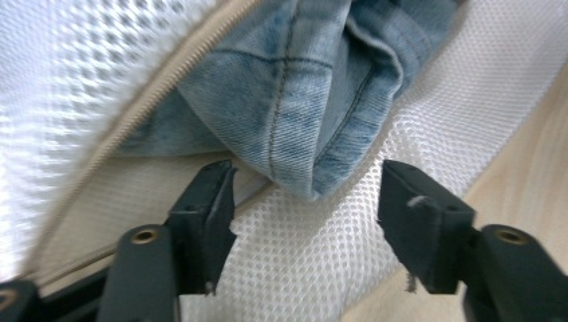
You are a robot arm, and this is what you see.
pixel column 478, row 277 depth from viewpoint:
2.4 inches
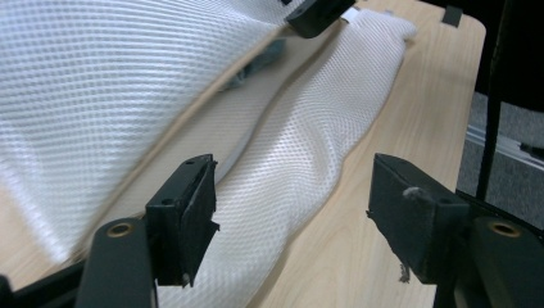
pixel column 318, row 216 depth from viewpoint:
7.7 inches
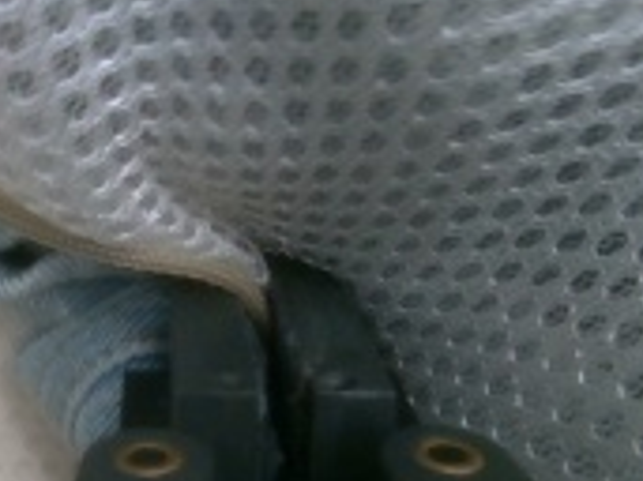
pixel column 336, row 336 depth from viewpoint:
3.6 inches
